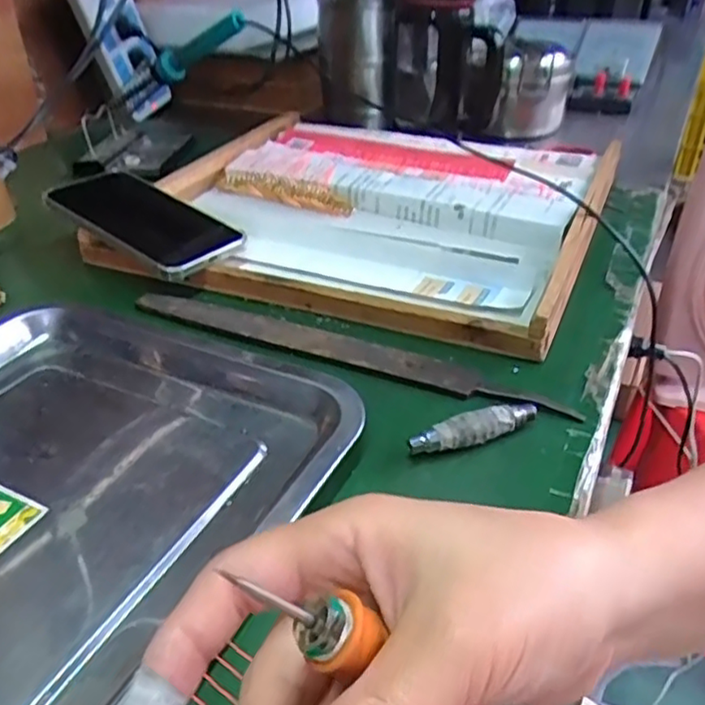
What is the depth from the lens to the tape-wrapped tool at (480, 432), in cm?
33.4
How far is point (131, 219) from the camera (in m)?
0.502
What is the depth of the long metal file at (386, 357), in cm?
40.7
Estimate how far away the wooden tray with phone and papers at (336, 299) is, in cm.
56.6
